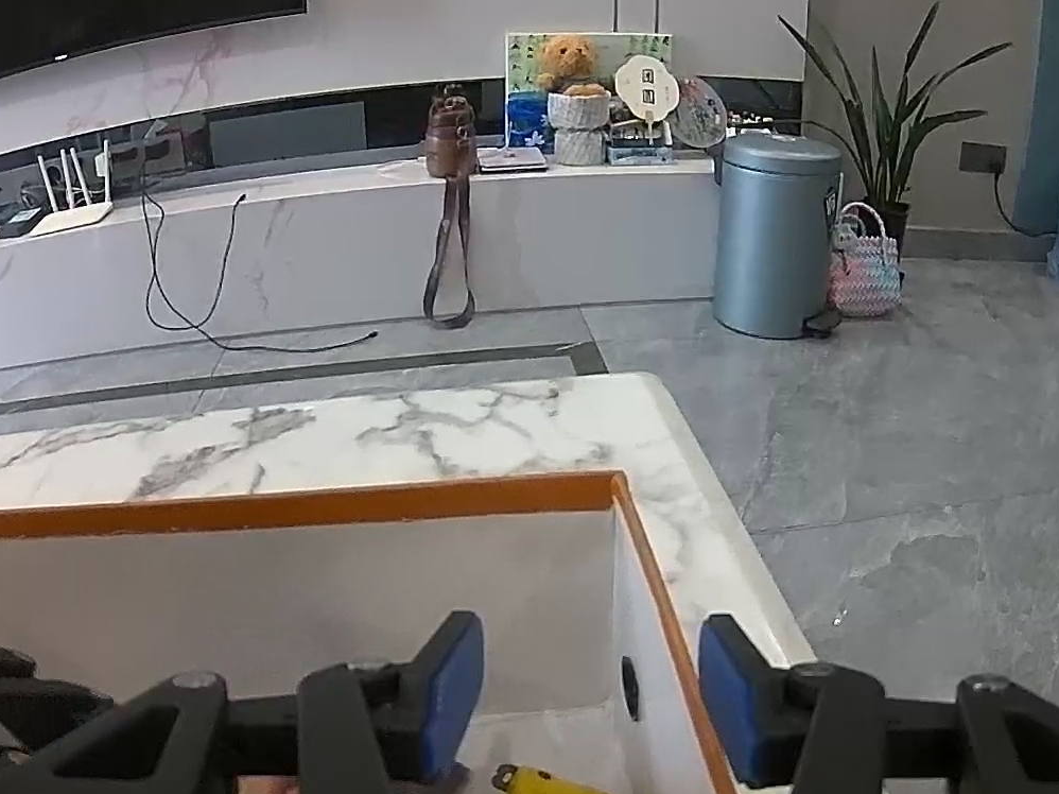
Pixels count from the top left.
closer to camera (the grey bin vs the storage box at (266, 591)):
the storage box
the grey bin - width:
232 mm
